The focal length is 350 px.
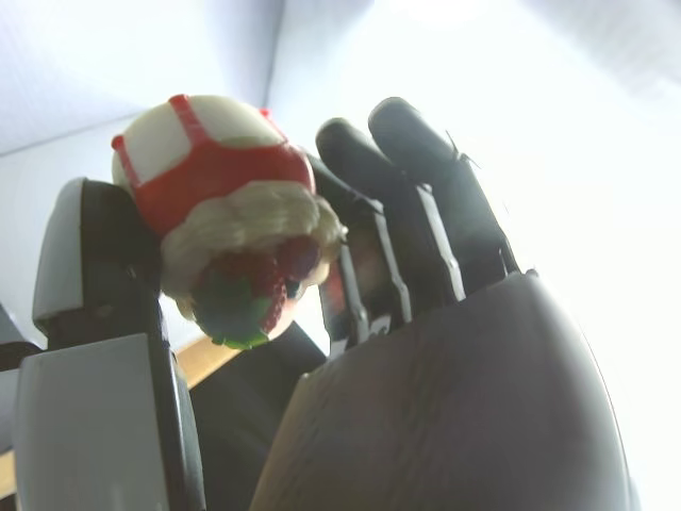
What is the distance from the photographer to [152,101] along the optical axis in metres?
0.271
